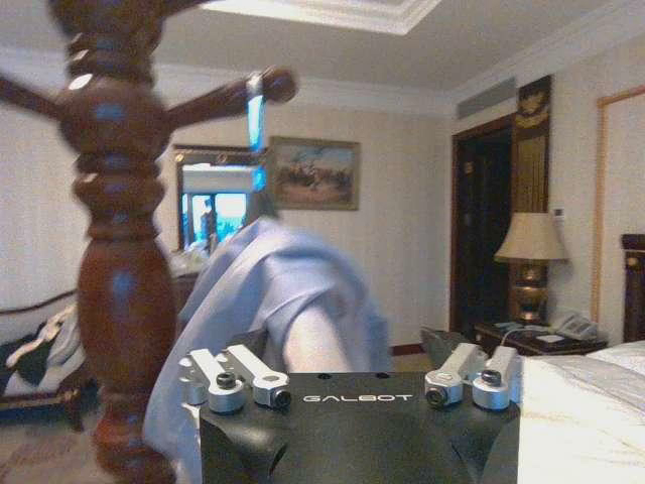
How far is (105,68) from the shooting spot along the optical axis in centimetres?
31.0

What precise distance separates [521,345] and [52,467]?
2.63 metres

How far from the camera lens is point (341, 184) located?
3607 millimetres

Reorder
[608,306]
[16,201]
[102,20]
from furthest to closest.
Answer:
[16,201]
[608,306]
[102,20]

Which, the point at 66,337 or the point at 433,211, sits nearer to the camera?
the point at 66,337

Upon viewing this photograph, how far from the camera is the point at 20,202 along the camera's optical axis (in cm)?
294.3

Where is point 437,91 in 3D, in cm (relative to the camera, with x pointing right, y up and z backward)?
(108.7, 149.7, -377.8)

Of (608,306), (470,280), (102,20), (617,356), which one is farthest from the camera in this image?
(470,280)

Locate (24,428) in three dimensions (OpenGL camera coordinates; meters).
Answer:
(-1.899, -1.142, -2.508)

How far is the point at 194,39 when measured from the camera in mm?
2687

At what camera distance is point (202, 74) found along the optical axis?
3.21 metres

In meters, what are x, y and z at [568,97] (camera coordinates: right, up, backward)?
(1.606, 0.989, -2.584)

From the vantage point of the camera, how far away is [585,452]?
3.692 feet

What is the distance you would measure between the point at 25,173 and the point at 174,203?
1075 mm

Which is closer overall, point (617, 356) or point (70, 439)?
point (617, 356)

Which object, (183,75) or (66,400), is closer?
(66,400)

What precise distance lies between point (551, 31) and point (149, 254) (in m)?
3.15

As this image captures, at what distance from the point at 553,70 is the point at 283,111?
204.9 cm

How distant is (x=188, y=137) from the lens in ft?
10.60

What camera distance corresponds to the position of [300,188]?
350.4cm

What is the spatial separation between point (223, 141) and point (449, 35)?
6.193 ft

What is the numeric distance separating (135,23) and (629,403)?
1.69 meters

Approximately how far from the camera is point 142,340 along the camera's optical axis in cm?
33.4
